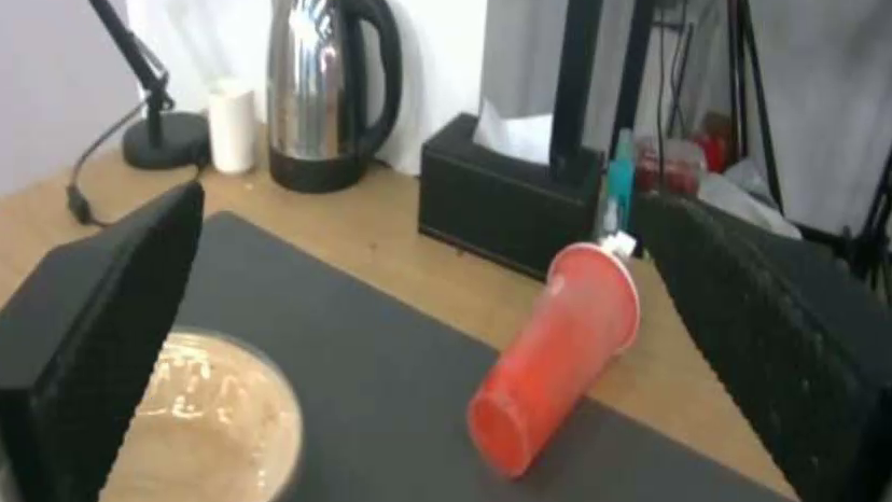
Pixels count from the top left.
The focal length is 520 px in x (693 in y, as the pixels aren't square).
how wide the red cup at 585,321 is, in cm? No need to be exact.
7 cm
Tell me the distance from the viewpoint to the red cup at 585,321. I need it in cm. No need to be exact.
45 cm
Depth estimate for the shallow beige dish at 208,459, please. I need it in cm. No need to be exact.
39 cm
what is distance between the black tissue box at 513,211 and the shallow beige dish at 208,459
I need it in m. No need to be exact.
0.39 m
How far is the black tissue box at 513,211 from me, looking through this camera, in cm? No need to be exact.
61 cm
